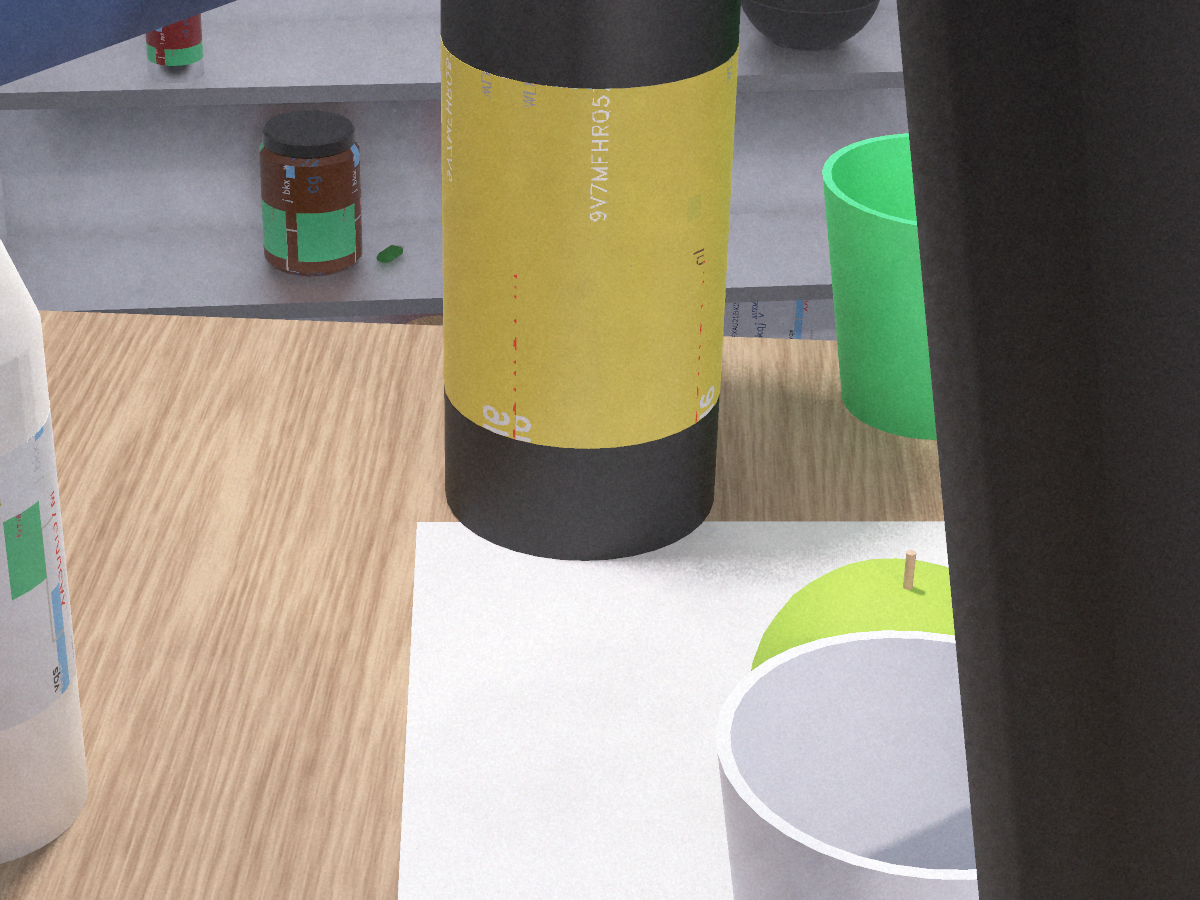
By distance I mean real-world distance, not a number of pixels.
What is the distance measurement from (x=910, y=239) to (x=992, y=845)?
50.3cm

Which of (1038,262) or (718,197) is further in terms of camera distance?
(718,197)

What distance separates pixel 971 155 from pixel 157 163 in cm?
197.8

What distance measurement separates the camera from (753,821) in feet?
1.576

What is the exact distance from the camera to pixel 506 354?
27.98 inches

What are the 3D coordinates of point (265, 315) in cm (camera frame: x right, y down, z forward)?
(-29.1, -11.7, 206.2)

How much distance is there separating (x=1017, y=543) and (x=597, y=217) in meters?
0.440

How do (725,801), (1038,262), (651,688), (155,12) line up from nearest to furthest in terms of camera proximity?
(1038,262) < (155,12) < (725,801) < (651,688)

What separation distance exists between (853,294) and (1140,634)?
560 mm

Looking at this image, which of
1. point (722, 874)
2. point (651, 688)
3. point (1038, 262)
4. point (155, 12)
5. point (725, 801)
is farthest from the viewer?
point (651, 688)

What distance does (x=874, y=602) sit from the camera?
0.592m

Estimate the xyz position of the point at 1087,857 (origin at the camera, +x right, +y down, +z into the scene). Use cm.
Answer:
(5.3, 4.5, 25.9)

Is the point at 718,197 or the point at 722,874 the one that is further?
the point at 718,197

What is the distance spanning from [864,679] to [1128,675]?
294 mm

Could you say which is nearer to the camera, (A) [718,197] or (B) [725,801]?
(B) [725,801]

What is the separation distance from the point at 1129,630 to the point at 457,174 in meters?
0.478

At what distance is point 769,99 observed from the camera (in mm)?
2200

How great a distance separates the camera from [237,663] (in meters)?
0.686

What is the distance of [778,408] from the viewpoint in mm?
830

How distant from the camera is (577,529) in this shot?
2.405ft

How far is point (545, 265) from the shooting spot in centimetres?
69.1

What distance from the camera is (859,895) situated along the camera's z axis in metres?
0.468

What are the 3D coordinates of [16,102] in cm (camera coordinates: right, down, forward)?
(-47.7, -28.4, 194.0)
